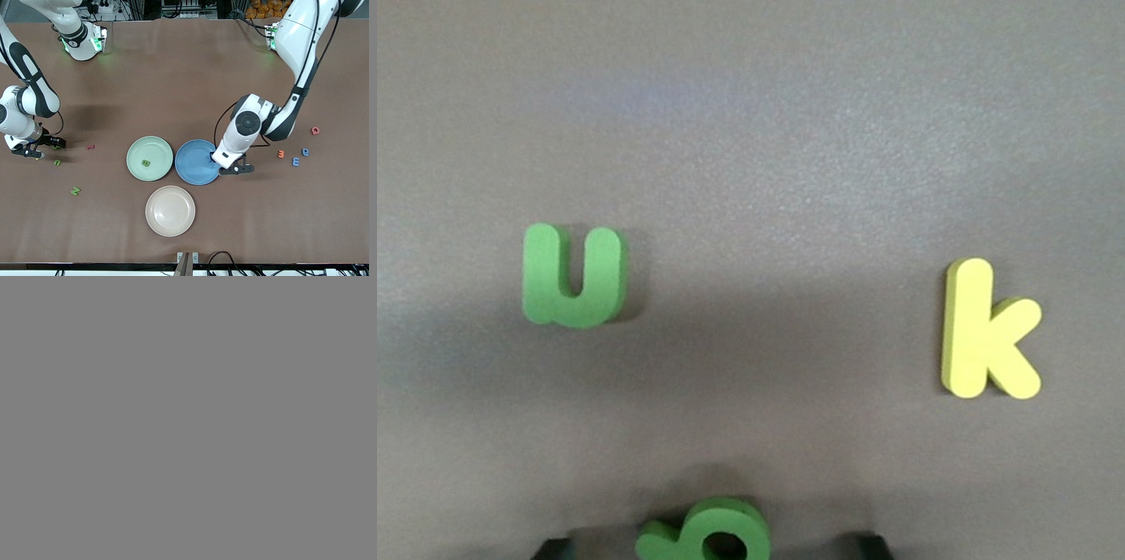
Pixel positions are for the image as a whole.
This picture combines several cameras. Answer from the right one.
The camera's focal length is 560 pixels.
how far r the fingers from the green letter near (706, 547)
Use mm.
19 millimeters.
